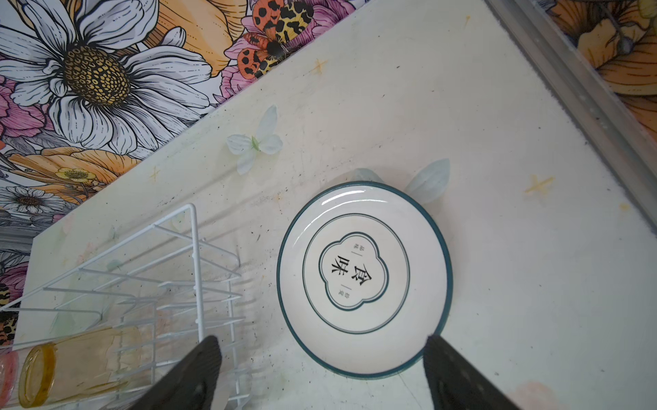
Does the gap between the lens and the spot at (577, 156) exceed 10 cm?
Yes.
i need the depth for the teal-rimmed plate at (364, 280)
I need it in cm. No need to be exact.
24 cm.
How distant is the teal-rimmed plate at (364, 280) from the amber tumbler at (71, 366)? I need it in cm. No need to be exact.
36 cm.
